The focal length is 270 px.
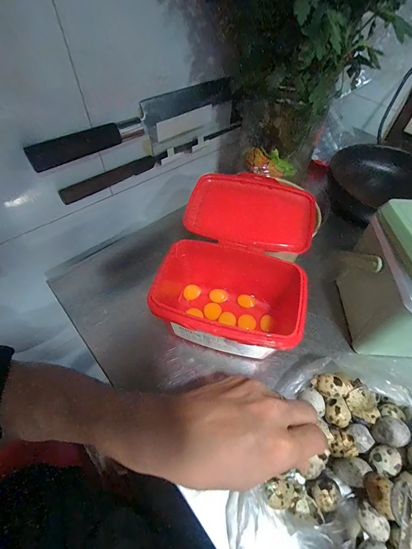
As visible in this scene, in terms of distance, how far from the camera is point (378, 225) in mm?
298

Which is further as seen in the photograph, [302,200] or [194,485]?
[302,200]

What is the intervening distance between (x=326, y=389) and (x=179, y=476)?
17.1 cm

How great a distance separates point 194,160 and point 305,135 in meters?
0.180

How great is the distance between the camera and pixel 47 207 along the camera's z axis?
36.0cm

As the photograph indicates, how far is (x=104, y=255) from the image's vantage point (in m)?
0.479

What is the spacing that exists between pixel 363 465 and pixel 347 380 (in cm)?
7.6

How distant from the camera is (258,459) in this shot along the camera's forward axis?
188 millimetres

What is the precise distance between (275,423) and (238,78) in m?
0.448

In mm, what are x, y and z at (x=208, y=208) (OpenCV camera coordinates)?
(3, -88, 364)

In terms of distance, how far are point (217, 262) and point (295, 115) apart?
24.0cm

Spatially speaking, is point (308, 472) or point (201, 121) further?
point (201, 121)

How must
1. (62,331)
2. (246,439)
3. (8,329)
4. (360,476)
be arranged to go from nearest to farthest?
(246,439)
(360,476)
(8,329)
(62,331)

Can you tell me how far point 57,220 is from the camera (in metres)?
0.377

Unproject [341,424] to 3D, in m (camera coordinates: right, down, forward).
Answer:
(0.137, 0.152, 0.274)

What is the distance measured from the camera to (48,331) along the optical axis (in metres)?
0.515

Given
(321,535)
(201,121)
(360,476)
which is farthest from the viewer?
(201,121)

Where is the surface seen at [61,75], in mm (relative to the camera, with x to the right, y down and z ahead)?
(-118, -163, 222)

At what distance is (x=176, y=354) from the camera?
33.3cm

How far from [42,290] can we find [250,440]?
390 mm

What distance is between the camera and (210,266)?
35.4cm

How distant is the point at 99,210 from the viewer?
1.372 ft

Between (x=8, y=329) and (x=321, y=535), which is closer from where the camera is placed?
(x=321, y=535)
